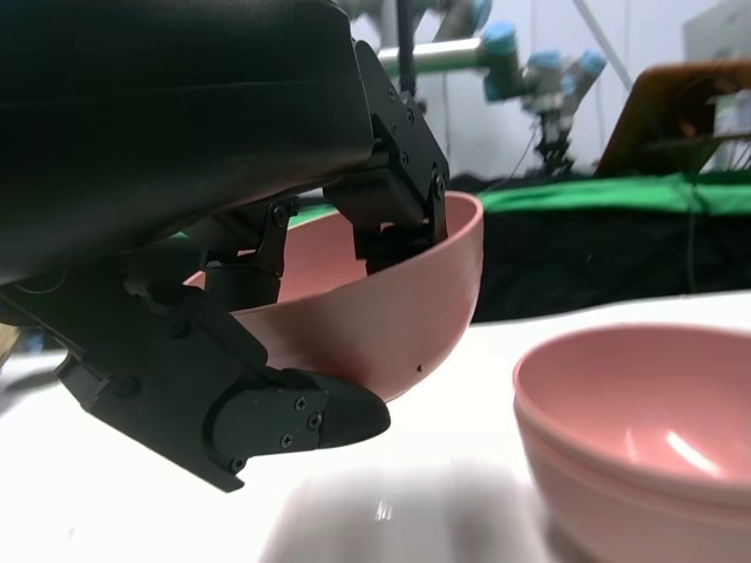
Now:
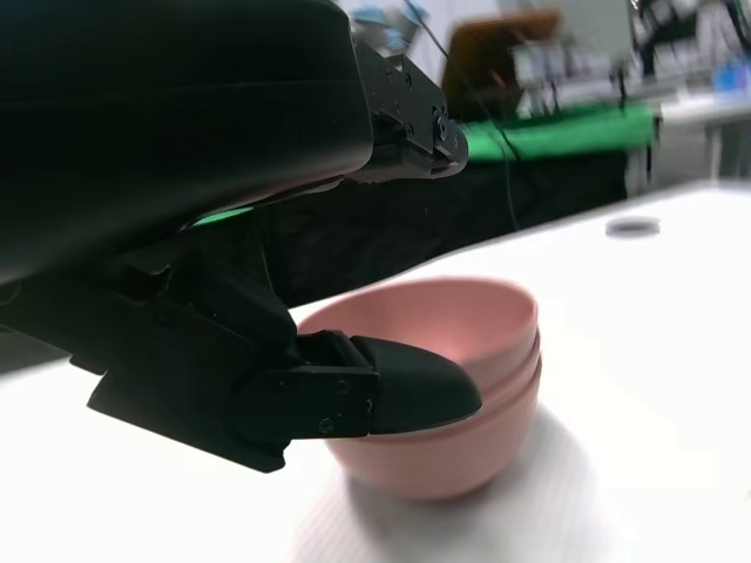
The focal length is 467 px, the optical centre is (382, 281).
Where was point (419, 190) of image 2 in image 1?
[584, 235]
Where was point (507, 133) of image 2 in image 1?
[697, 184]
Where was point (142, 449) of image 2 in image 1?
hidden
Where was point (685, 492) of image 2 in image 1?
out of view
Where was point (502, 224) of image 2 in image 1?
[677, 285]
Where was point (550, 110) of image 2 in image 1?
[748, 168]
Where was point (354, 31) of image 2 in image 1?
[529, 75]
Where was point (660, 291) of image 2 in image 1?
out of view
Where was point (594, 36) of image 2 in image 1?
out of view
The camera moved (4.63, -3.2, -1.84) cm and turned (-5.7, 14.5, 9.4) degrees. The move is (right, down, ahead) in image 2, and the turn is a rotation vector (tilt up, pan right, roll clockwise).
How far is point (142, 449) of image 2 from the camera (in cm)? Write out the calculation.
Same point in image 1: hidden, so can't triangulate
Depth by eye: about 30.7 cm
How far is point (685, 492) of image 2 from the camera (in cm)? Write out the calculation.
Same point in image 1: out of view, so can't triangulate
Depth by eye: about 20.3 cm
